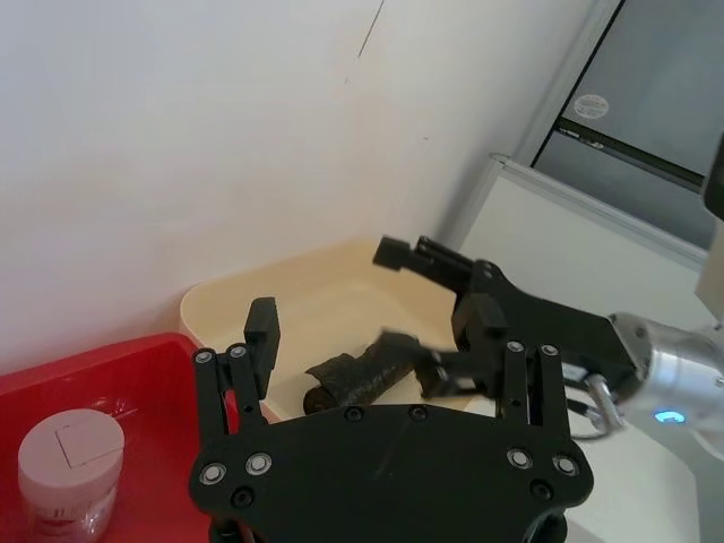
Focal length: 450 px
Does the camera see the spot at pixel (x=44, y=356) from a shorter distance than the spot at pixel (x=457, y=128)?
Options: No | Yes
Yes
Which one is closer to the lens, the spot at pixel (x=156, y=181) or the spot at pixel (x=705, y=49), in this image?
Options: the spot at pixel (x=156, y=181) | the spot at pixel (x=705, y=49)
the spot at pixel (x=156, y=181)
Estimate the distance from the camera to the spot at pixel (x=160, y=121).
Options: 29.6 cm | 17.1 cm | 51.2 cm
29.6 cm
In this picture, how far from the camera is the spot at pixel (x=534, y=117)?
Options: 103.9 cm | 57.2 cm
103.9 cm
